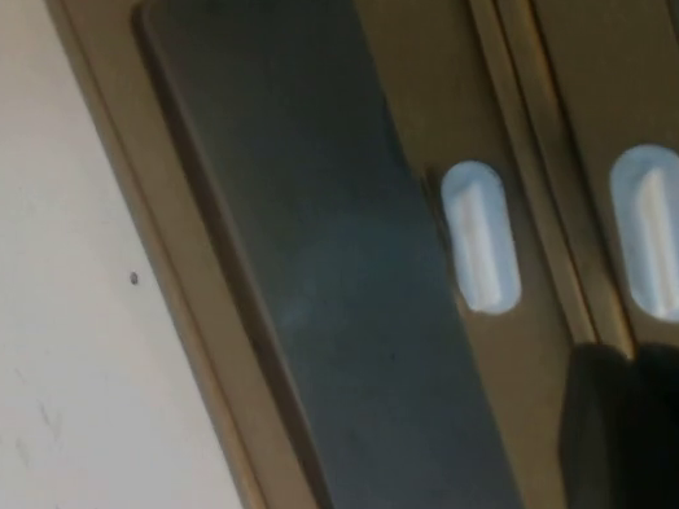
viewer distance to pixel x=123, y=461 - 0.243 m
pixel x=92, y=220 depth (from camera) - 0.253 m
pixel x=91, y=332 depth value - 0.243 m
pixel x=149, y=316 camera depth - 0.262 m
greater camera distance (pixel x=608, y=359, pixel x=125, y=236) - Pixel x=125, y=236
spatial distance pixel x=92, y=220 to pixel x=31, y=143 - 0.030 m
